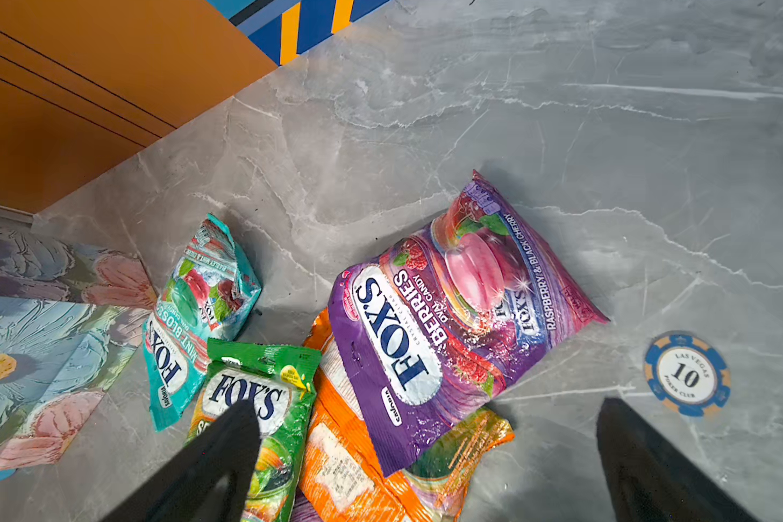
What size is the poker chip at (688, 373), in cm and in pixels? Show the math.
Actual span ≈ 4.0 cm
Opposite edges: (670, 408), (705, 341)
Apparent span = √((705 - 670)² + (408 - 341)²) = 76 px
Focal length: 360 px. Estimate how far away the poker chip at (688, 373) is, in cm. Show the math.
Depth = focal length × actual span / apparent span = 360 × 4.0 / 76 = 18.9 cm
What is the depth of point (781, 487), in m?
0.178
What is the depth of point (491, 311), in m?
0.231
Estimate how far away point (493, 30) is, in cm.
34.5
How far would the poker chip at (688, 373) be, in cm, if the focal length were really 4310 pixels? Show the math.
Depth = focal length × actual span / apparent span = 4310 × 4.0 / 76 = 226.8 cm
